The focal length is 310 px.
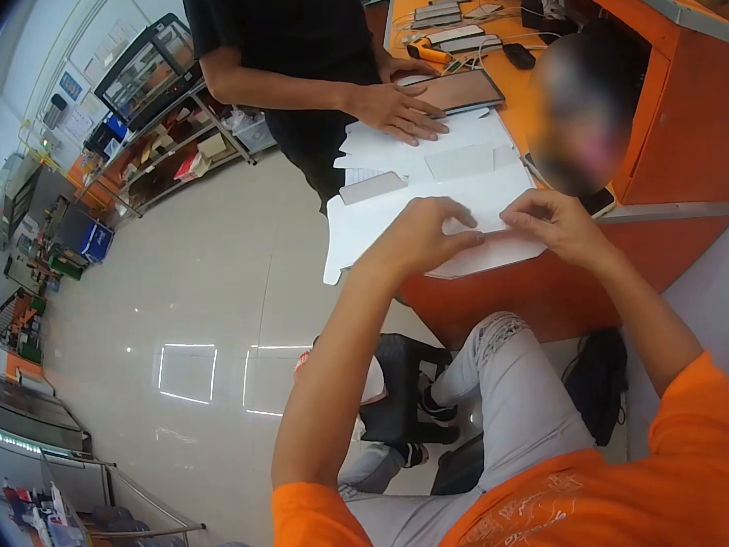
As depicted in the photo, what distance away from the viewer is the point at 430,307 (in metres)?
1.29

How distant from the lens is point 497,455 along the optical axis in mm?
482

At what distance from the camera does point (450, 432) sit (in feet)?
2.93

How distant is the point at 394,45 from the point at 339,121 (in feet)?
1.43

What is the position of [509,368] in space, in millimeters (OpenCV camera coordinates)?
(268, 180, 522)

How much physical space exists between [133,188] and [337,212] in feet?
10.33

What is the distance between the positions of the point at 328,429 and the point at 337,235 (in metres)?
0.31

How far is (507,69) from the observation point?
21.00 inches

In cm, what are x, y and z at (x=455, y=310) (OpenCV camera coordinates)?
(37.2, 15.1, 123.5)

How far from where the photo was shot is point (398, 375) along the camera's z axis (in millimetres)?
731

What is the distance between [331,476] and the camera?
271 millimetres

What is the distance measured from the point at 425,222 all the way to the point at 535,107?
0.41 m

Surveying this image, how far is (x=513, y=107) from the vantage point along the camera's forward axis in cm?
48.8

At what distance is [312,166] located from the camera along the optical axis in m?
0.65

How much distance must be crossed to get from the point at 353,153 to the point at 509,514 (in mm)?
643

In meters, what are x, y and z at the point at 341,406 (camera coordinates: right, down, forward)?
(-0.024, 0.125, 0.278)

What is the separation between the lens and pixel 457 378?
71.9cm
